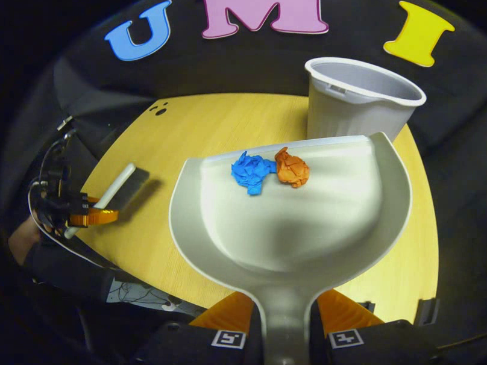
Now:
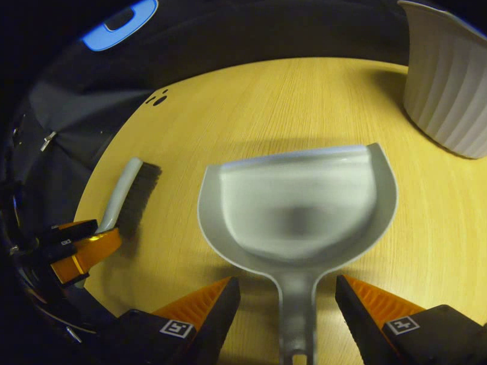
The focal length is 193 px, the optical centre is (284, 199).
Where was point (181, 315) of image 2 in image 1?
on the gripper
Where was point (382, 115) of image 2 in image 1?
hidden
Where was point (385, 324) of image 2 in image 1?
on the gripper
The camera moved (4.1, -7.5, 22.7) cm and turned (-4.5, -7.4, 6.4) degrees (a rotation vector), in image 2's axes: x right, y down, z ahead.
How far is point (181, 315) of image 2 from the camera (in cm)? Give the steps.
In image 1: it moves with the camera, so can't triangulate
Depth ≈ 7.6 cm
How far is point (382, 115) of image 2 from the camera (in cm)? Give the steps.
In image 1: hidden, so can't triangulate
Depth ≈ 23.1 cm
